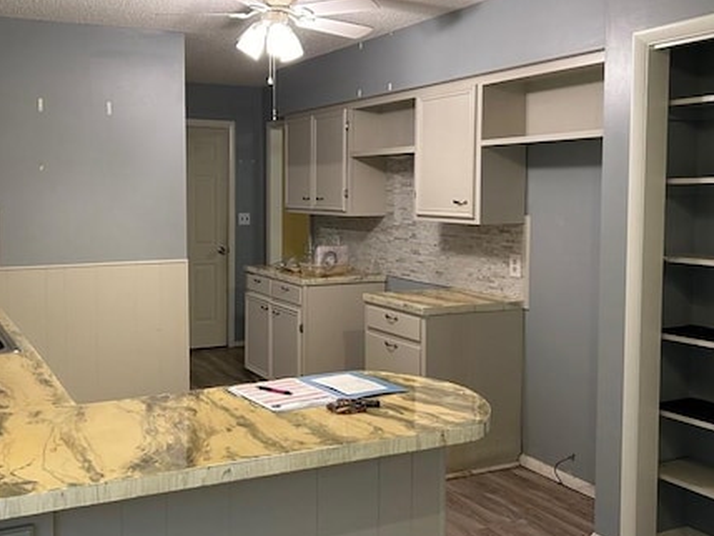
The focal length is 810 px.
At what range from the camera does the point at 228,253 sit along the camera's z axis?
7.19 meters

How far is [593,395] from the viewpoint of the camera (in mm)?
4045

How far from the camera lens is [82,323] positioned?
4.61m

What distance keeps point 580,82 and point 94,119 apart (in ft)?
8.79

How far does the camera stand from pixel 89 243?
4597 mm

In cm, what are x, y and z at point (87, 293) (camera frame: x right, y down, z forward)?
(-158, 15, 461)

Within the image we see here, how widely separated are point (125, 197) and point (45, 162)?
50 centimetres

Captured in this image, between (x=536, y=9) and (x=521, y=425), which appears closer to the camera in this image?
(x=536, y=9)

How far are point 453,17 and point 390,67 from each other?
0.66m

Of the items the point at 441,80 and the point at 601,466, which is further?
the point at 441,80

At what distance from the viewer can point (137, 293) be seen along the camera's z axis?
4754 millimetres

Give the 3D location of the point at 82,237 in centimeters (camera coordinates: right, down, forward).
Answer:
(-160, -18, 458)

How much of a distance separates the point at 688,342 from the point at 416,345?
4.75ft

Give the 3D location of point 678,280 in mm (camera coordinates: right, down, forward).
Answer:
(1299, 48, 3398)

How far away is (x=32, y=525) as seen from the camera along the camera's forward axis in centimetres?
157

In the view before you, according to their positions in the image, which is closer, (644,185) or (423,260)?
(644,185)

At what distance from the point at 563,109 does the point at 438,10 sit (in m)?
0.84

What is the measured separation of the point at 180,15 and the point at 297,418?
9.94 ft

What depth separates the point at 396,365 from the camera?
14.7ft

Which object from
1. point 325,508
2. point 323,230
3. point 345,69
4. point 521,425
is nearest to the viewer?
point 325,508

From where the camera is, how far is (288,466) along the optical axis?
65.5 inches

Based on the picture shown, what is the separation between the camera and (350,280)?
5541 millimetres

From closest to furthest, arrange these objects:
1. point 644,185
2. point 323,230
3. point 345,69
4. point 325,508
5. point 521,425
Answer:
point 325,508 → point 644,185 → point 521,425 → point 345,69 → point 323,230
